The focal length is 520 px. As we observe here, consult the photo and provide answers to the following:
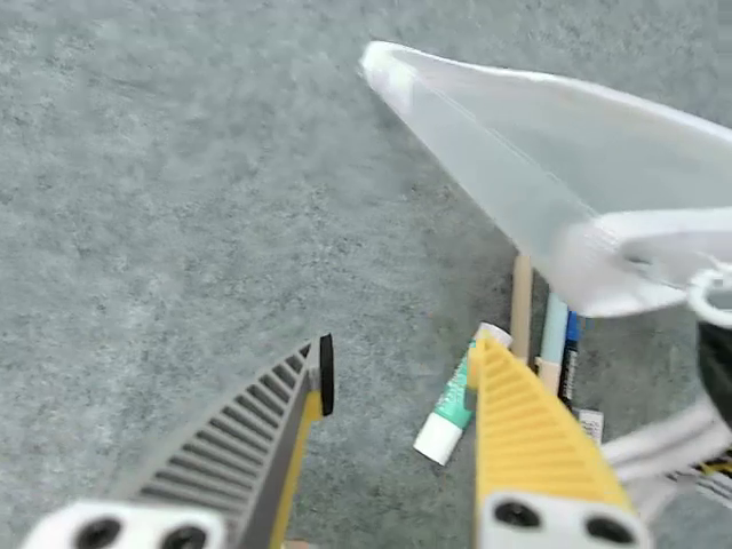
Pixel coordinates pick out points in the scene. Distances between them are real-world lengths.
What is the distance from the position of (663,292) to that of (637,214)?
0.070ft

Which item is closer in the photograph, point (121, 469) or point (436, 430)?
point (121, 469)

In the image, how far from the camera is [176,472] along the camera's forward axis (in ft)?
0.27

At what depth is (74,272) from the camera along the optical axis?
0.26m

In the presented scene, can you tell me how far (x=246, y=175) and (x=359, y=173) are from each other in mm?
64

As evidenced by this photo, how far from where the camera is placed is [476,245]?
0.31 m

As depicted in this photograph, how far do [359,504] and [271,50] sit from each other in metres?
0.26

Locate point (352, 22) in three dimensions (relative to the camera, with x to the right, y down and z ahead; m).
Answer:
(0.000, -0.147, 0.309)

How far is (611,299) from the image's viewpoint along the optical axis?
0.14 m

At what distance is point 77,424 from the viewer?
0.26 metres

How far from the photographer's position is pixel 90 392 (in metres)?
0.26

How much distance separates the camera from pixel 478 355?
116 mm

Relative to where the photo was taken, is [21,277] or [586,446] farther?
[21,277]

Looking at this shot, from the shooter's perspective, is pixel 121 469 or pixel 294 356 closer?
pixel 294 356

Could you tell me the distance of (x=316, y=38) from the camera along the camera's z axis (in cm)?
30.4

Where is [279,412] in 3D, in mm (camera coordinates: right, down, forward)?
(-14, 28, 102)

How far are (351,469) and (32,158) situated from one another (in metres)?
0.23
